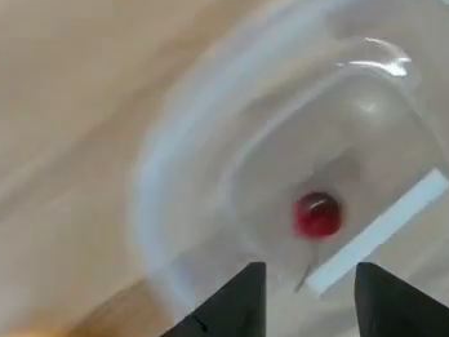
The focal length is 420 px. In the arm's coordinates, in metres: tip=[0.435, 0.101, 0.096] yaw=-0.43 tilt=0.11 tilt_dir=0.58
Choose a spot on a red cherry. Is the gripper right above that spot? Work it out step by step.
Red cherry: pixel (319, 213)
Where the gripper would land: (289, 198)
Offset right in the picture ≈ 0.015 m
Offset up in the picture ≈ -0.006 m
Picture right, in the arm's axes = (cos(yaw), sin(yaw)) = (cos(-0.43), sin(-0.43)) = (0.909, -0.417)
Picture up, in the arm's axes = (-sin(yaw), cos(yaw)) = (0.417, 0.909)
Move = offset right · picture right + offset up · picture up = 0.015 · (0.909, -0.417) + (-0.006) · (0.417, 0.909) = (0.011, -0.012) m
Target = tip + move = (0.435, 0.101) + (0.011, -0.012) = (0.446, 0.089) m
Length of the move = √(0.011² + (-0.012)²) = 0.016 m
Lined up (within 0.02 m)? 0.016 < 0.02, so yes
